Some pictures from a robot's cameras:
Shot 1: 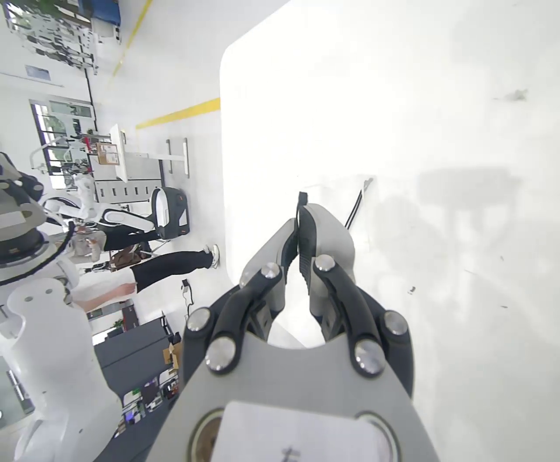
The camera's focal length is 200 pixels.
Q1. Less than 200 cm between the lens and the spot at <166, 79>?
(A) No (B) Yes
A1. A

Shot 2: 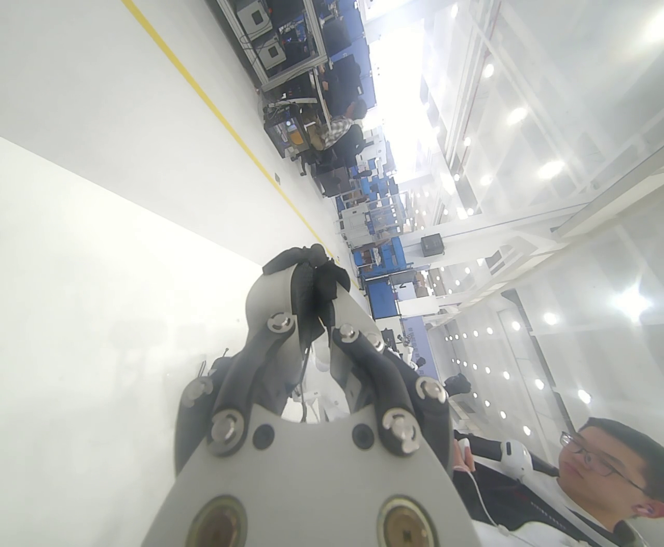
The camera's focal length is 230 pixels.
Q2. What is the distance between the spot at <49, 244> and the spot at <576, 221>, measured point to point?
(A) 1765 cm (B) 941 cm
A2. B

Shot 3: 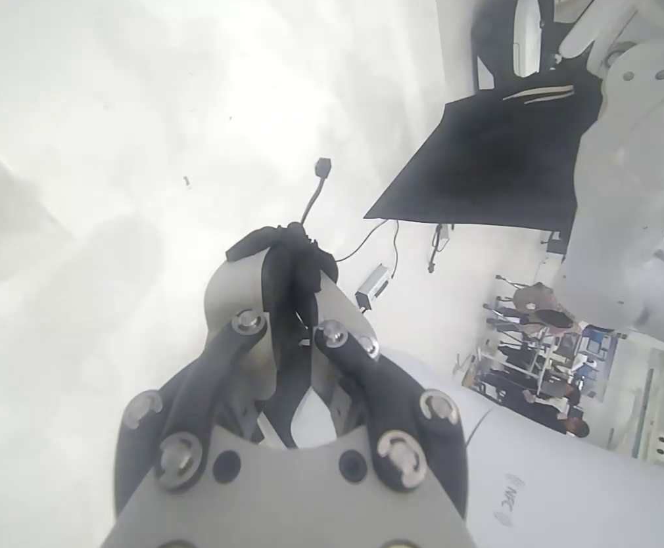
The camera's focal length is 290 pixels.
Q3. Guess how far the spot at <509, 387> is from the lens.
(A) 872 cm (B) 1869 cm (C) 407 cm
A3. C

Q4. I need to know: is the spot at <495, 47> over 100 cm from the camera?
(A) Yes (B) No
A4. A

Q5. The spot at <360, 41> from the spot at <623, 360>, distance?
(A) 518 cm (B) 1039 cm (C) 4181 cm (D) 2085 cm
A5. A

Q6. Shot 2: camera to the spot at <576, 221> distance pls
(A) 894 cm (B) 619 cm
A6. B

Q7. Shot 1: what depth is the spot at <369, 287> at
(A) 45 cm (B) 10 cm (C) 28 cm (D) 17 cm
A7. C

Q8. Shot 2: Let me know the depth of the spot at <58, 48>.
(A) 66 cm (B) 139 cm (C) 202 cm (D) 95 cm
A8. D

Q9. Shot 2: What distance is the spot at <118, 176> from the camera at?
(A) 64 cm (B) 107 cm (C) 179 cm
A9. B

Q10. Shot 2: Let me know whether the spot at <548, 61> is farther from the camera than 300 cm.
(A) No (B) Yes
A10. B

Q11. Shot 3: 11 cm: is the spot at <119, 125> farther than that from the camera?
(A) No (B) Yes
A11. B

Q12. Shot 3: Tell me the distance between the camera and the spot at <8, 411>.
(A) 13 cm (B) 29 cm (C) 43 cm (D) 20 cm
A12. D

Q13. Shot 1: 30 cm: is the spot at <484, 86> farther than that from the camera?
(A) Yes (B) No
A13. B

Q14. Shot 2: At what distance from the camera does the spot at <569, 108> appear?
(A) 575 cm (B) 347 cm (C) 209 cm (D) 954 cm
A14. A

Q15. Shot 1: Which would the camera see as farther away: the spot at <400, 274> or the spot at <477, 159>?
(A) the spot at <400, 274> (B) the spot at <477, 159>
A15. A

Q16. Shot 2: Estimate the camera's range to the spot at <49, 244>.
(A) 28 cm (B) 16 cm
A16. A

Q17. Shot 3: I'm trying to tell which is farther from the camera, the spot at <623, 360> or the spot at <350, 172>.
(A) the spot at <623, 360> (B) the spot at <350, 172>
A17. A

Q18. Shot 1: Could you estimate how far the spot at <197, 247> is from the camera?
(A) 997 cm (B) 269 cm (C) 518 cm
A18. B

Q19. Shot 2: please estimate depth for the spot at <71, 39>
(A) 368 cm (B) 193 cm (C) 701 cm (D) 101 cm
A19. D

